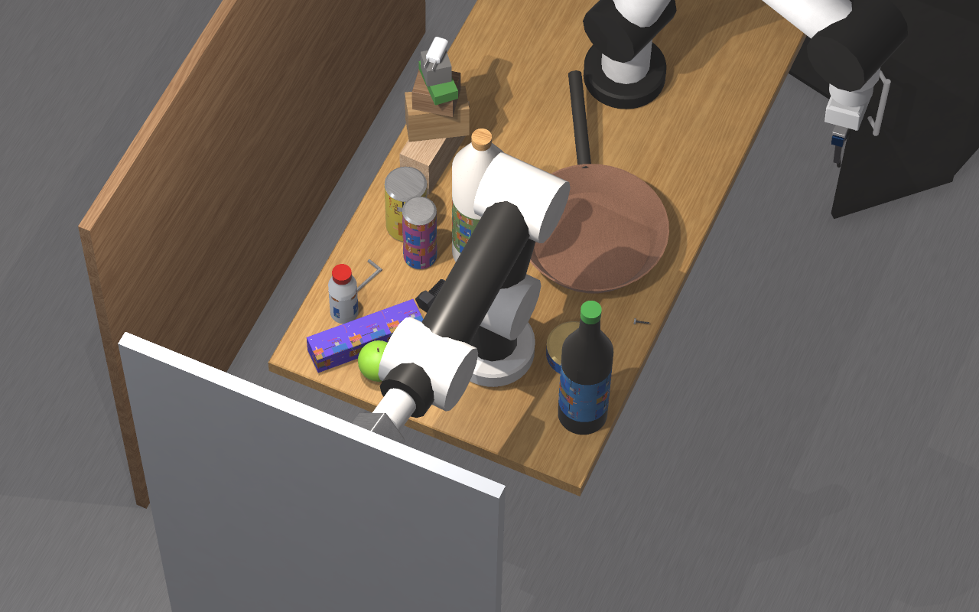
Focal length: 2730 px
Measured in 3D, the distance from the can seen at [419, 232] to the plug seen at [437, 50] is 0.28 m.
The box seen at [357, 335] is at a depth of 4.18 m.
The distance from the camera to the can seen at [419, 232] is 4.20 m.
